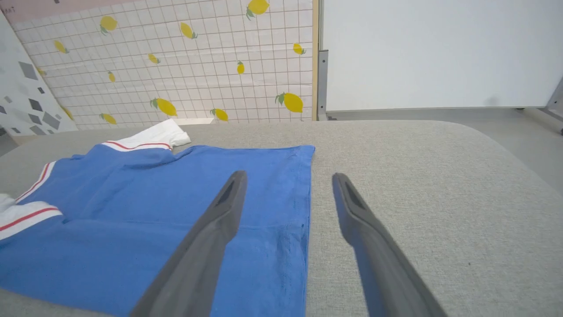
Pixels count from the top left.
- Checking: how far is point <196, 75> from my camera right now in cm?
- 81.0 centimeters.
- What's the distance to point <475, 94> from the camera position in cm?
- 88.5 centimeters.
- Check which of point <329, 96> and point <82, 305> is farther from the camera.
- Point <329, 96>.
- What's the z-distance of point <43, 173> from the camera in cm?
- 33.2 centimeters.
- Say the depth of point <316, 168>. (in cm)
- 29.9 centimeters.
